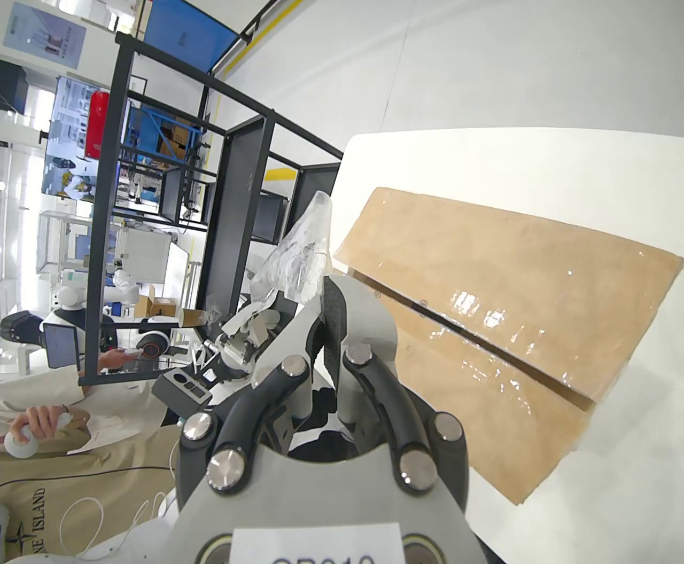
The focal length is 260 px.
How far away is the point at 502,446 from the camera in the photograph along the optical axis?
0.228 m

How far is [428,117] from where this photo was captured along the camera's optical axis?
3.689ft

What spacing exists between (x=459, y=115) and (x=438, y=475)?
1.324 meters

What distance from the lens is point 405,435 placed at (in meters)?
0.070

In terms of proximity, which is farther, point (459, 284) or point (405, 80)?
point (405, 80)

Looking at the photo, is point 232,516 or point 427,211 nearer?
point 232,516

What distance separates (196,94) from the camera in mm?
3128

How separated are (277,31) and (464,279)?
3.304 meters

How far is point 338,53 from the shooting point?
161.6 centimetres

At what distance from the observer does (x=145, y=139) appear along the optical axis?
2897mm

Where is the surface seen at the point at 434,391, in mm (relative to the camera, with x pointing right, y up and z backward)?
(109, -112, -283)

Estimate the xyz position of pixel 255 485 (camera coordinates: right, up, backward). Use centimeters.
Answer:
(-1.9, -4.8, -6.4)

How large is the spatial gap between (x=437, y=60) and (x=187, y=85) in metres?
3.382

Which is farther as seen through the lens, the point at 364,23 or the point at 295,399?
the point at 364,23

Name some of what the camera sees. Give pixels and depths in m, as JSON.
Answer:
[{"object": "box", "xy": [481, 320], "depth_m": 0.241}]

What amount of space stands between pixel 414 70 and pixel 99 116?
1333 millimetres

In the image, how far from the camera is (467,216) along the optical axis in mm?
274

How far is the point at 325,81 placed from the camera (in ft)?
5.568
